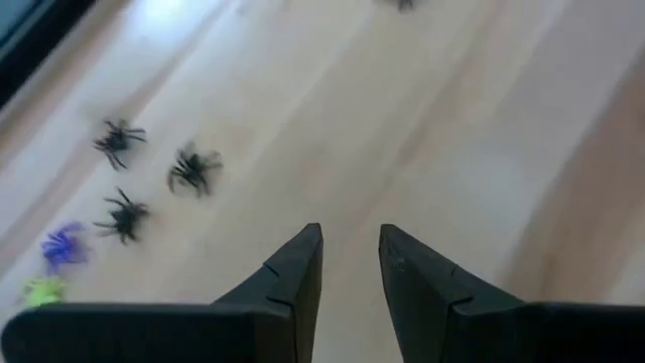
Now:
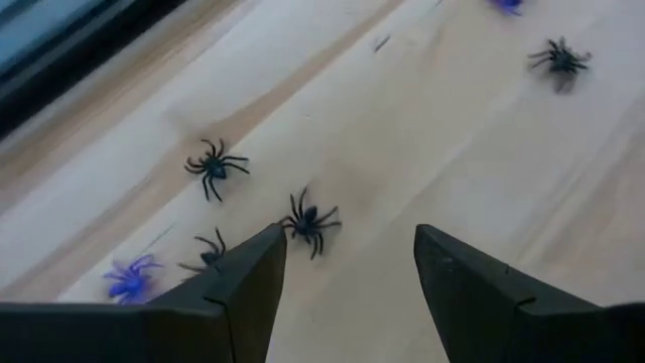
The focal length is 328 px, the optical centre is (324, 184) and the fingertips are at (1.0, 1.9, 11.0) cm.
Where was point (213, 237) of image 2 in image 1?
[117, 196]
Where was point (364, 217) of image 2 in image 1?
[239, 156]
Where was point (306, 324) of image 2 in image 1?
[199, 251]
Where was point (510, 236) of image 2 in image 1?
[364, 148]
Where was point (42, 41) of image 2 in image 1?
out of view
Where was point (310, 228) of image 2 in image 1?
[195, 173]
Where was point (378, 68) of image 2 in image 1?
[245, 28]
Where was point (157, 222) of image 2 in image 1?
[77, 194]
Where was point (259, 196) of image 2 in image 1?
[156, 156]
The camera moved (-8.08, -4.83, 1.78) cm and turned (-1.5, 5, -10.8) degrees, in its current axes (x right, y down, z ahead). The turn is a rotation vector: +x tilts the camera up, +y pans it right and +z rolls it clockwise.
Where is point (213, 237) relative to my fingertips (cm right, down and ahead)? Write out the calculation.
Same point in image 1: (117, 196)
Lens distortion: small
Without the rotation = (117, 196) rotated by (1.5, -5, 10.8) degrees = (77, 144)
Parallax in x = 77 - 213 = -136 px
Pixels from centre = 77 - 324 = -247 px
Depth = (focal length * move right - pixels from centre * move ahead) / parallax = (328 * (-8.08) - (-247) * 1.78) / (-136) = (-2650.24 - (-439.66)) / (-136) = -2210.58 / (-136) = 16.3 cm
Right of the camera = (x - centre x) * depth / focal length = (213 - 324) * 16.3 / 328 = -5.5 cm
Down from the camera = (y - centre y) * depth / focal length = (237 - 184) * 16.3 / 328 = 2.6 cm
From the fingertips = (right, down, depth) - fingertips = (-5.5, 2.6, 16.3) - (1.0, 1.9, 11.0) = (-6.5, 0.7, 5.3) cm
If I closed now, would that point be between the fingertips? no
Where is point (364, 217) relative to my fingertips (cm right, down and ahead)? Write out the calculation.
Same point in image 1: (239, 156)
Lens distortion: small
Without the rotation = (239, 156) rotated by (1.5, -5, 10.8) degrees = (215, 128)
Parallax in x = 215 - 364 = -149 px
Pixels from centre = 215 - 324 = -109 px
Depth = (focal length * move right - pixels from centre * move ahead) / parallax = (328 * (-8.08) - (-109) * 1.78) / (-149) = (-2650.24 - (-194.02)) / (-149) = -2456.22 / (-149) = 16.5 cm
Right of the camera = (x - centre x) * depth / focal length = (364 - 324) * 16.5 / 328 = 2.0 cm
Down from the camera = (y - centre y) * depth / focal length = (217 - 184) * 16.5 / 328 = 1.7 cm
From the fingertips = (right, down, depth) - fingertips = (2.0, 1.7, 16.5) - (1.0, 1.9, 11.0) = (1.0, -0.2, 5.5) cm
If I closed now, would that point be between the fingertips? no
